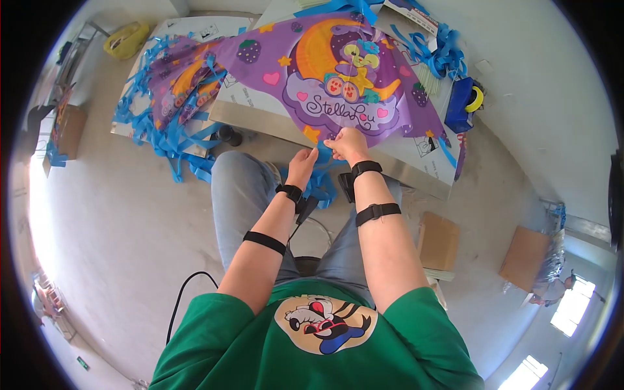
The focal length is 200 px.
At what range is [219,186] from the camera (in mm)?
444

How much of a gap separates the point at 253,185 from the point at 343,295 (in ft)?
1.125

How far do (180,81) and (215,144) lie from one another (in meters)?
0.391

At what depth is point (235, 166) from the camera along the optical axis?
0.451m

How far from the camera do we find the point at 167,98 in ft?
2.167

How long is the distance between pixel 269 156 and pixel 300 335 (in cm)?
81.1

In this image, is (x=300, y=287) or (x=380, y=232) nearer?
(x=380, y=232)

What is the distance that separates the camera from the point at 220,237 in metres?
0.442

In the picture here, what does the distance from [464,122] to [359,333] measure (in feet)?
2.101

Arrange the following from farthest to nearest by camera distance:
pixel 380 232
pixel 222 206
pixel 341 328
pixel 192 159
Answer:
1. pixel 192 159
2. pixel 222 206
3. pixel 380 232
4. pixel 341 328

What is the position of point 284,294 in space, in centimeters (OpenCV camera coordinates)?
(-7.7, 20.8, 40.0)

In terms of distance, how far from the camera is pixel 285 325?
0.225m

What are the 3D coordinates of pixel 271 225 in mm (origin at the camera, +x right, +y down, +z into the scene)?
(-94, 50, 387)

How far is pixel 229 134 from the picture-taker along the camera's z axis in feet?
2.263

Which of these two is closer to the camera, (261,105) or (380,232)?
(380,232)

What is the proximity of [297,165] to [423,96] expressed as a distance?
46.0 centimetres

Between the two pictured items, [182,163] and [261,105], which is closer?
[261,105]

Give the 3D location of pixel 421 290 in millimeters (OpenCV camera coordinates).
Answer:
(144, 127, 233)

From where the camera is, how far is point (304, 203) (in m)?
0.467

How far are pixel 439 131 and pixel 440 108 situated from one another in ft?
0.273

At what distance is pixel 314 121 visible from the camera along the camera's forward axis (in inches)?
19.22

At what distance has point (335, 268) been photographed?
0.505m

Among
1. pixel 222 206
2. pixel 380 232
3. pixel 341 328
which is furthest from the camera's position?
pixel 222 206
